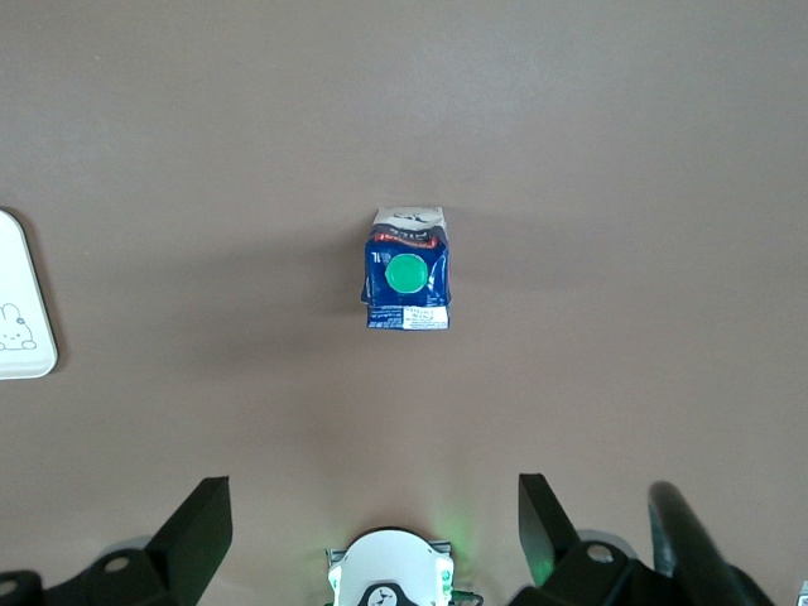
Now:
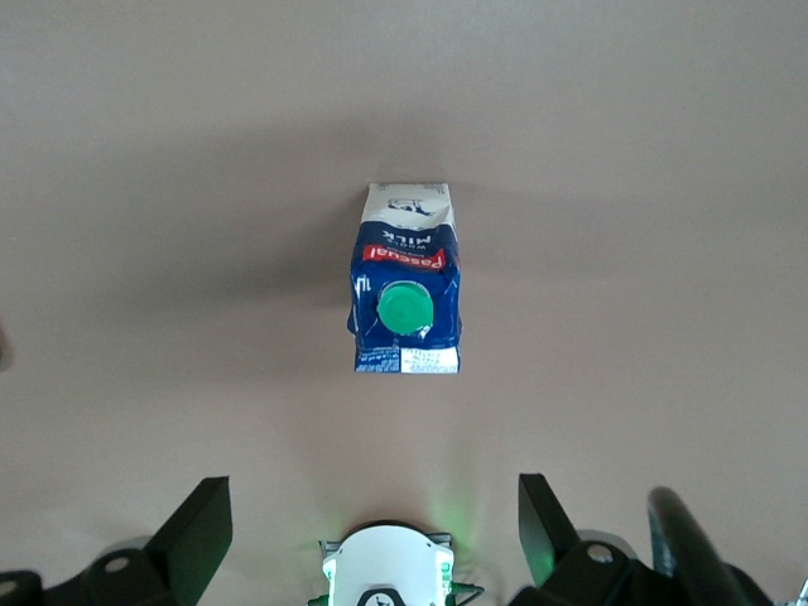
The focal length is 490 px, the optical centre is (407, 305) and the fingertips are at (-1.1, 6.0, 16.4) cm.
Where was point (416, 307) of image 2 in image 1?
[414, 271]
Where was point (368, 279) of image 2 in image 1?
[378, 254]
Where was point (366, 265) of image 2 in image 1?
[377, 244]
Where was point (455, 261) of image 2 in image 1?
[444, 244]
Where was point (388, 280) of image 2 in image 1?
[393, 254]
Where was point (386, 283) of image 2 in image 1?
[392, 256]
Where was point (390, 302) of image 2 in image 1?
[395, 268]
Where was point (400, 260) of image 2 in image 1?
[403, 242]
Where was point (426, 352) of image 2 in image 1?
[422, 310]
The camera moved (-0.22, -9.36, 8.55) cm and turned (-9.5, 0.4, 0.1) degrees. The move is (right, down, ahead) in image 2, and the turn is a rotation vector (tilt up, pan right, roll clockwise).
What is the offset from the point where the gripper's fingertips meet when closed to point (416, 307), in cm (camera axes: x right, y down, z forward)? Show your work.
In image 1: (414, 271)
Lens distortion: small
With the camera's turn undone = (414, 271) rotated by (9.5, -0.4, -0.1) degrees = (411, 188)
Shift in y = 188 - 307 = -119 px
Pixels from centre = 188 - 305 = -117 px
Depth = (focal length * move down - pixels from centre * move ahead) / shift = (490 * (-9.36) - (-117) * 8.55) / (-119) = (-4586.4 - (-1000.35)) / (-119) = -3586.05 / (-119) = 30.1 cm
Right of the camera = (x - centre x) * depth / focal length = (416 - 407) * 30.1 / 490 = 0.6 cm
Down from the camera = (y - centre y) * depth / focal length = (307 - 305) * 30.1 / 490 = 0.1 cm
Offset = (right, down, depth) - fingertips = (0.6, 0.1, 30.1) - (-1.1, 6.0, 16.4) = (1.7, -5.9, 13.7) cm
Between the fingers? no
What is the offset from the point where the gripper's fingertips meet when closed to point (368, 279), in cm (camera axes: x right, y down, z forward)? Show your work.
In image 1: (378, 254)
Lens distortion: small
With the camera's turn undone = (378, 254) rotated by (9.5, -0.4, -0.1) degrees = (373, 170)
Shift in y = 170 - 279 = -109 px
Pixels from centre = 170 - 305 = -135 px
Depth = (focal length * move down - pixels from centre * move ahead) / shift = (490 * (-9.36) - (-135) * 8.55) / (-109) = (-4586.4 - (-1154.25)) / (-109) = -3432.15 / (-109) = 31.5 cm
Right of the camera = (x - centre x) * depth / focal length = (368 - 407) * 31.5 / 490 = -2.5 cm
Down from the camera = (y - centre y) * depth / focal length = (279 - 305) * 31.5 / 490 = -1.7 cm
Offset = (right, down, depth) - fingertips = (-2.5, -1.7, 31.5) - (-1.1, 6.0, 16.4) = (-1.4, -7.7, 15.1) cm
Between the fingers? no
